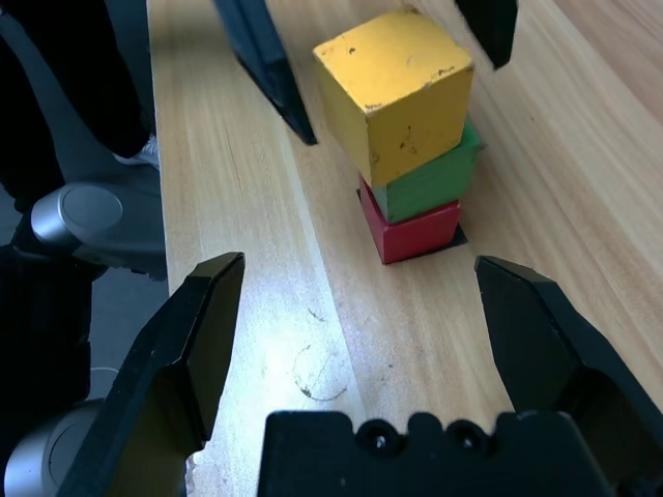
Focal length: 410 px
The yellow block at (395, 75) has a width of six centimetres.
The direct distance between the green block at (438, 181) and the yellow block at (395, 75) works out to six centimetres.
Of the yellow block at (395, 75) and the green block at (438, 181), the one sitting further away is the green block.
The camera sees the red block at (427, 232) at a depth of twenty-one centimetres.
